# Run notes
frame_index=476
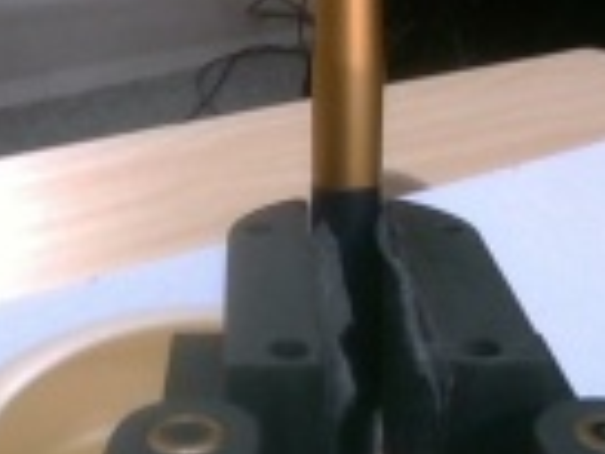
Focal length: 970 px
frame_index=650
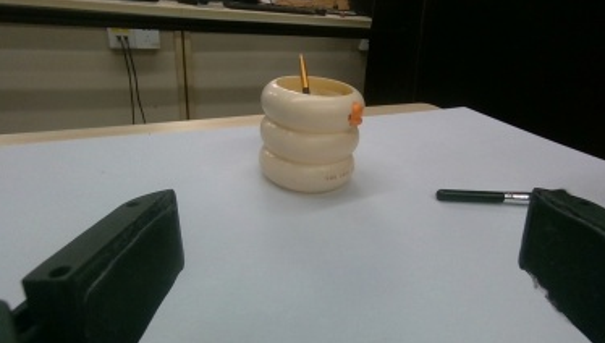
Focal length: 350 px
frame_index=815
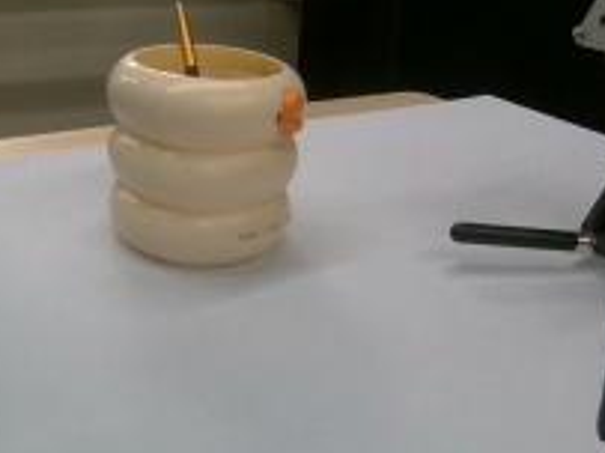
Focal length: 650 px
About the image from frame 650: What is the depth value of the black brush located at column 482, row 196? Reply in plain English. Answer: I'd estimate 364 mm.
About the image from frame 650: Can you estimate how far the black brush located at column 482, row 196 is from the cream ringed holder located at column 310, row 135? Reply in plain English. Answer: That's roughly 198 mm.
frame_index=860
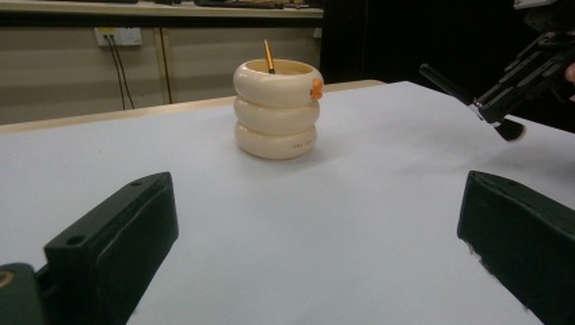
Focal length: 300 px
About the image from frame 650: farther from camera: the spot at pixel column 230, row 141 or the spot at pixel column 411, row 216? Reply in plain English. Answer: The farther one is the spot at pixel column 230, row 141.
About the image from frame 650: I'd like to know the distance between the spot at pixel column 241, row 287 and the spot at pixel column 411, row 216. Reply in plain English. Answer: Somewhere around 179 mm.
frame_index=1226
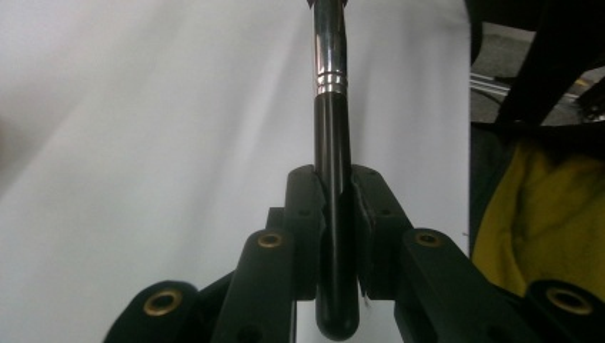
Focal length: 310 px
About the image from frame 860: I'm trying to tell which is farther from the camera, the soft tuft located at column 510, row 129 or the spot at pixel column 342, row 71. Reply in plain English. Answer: The spot at pixel column 342, row 71 is further.
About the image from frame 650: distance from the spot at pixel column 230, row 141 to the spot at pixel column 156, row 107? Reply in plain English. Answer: About 1143 mm, straight-line.
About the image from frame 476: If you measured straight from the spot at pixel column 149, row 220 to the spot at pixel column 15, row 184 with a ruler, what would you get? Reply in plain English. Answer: Best guess: 55 mm.
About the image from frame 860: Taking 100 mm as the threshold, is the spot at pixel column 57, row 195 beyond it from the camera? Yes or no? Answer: yes
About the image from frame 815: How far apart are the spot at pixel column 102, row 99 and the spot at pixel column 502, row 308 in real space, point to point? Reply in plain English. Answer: Approximately 1484 mm.
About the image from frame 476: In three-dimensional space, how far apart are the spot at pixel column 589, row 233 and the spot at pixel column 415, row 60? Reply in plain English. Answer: Around 1161 mm.
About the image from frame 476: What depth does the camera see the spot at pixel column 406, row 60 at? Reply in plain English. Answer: Roughly 1509 mm.
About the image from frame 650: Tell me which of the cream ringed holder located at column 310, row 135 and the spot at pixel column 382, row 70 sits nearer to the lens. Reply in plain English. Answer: It's the cream ringed holder located at column 310, row 135.
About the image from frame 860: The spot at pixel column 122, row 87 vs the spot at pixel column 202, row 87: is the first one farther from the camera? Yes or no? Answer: no
